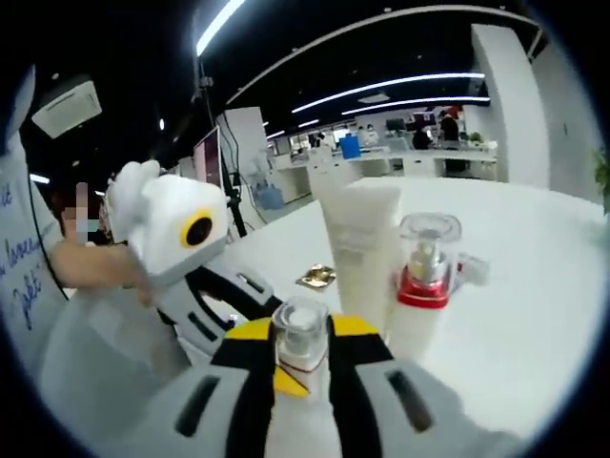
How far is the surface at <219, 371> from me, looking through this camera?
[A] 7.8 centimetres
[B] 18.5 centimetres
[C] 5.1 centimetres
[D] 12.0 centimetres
[C] 5.1 centimetres
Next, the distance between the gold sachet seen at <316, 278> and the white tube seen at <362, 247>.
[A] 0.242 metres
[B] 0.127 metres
[A] 0.242 metres
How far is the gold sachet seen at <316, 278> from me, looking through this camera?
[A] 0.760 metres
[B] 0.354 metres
[B] 0.354 metres
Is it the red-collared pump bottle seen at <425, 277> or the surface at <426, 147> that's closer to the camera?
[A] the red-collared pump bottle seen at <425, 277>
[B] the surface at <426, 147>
[A] the red-collared pump bottle seen at <425, 277>
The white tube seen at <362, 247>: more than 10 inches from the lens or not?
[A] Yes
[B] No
[B] No
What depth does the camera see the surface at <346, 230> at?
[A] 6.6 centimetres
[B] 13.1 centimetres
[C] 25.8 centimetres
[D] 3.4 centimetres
[B] 13.1 centimetres
